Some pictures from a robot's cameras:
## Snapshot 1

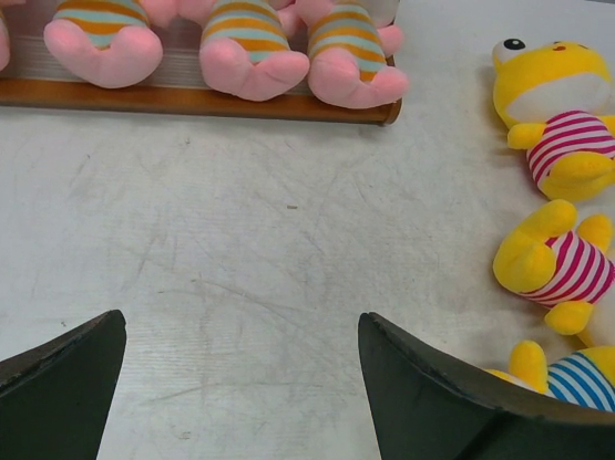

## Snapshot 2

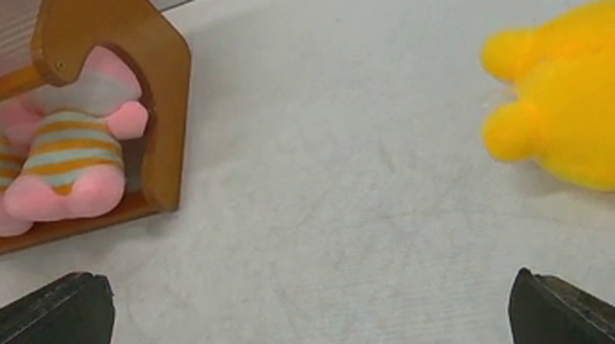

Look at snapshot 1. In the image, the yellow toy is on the right.
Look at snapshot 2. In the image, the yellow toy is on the right.
